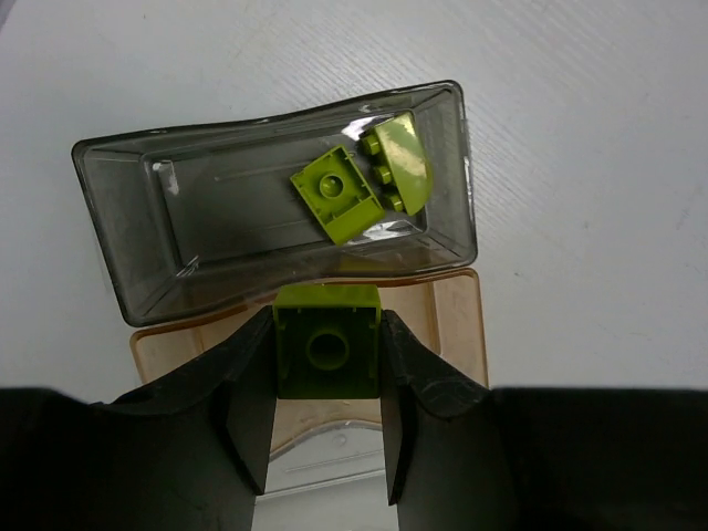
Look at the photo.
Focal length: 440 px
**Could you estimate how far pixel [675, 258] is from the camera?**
It's about 27.8 cm away.

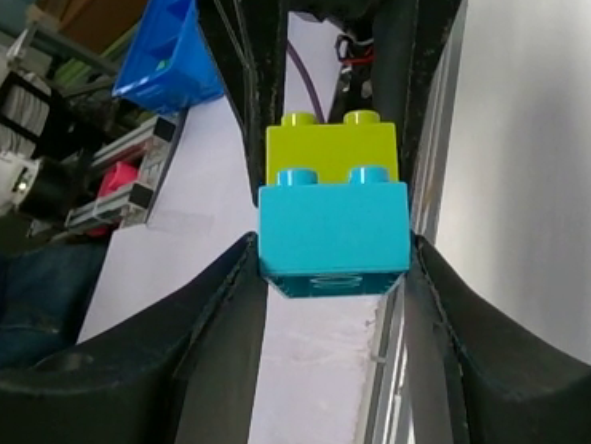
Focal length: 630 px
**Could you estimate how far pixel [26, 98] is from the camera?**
It's about 230.8 cm away.

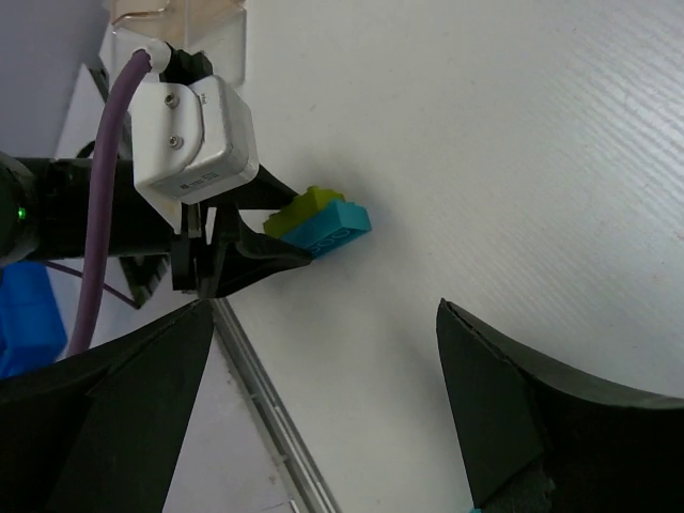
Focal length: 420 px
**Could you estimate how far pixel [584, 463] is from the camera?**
It's about 6.1 cm away.

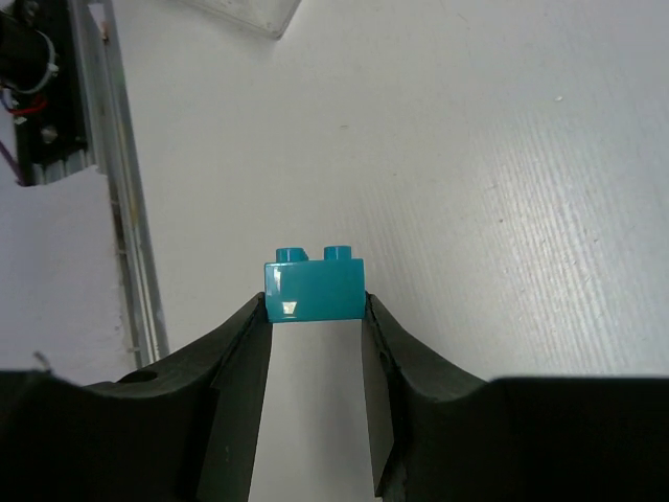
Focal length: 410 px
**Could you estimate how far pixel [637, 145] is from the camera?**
It's about 25.7 cm away.

